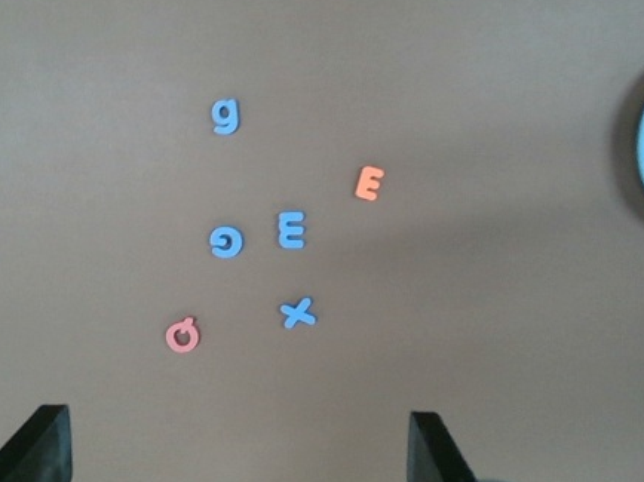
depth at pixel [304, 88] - 0.556 meters.
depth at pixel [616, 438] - 0.658 meters.
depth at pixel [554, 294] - 0.620 meters.
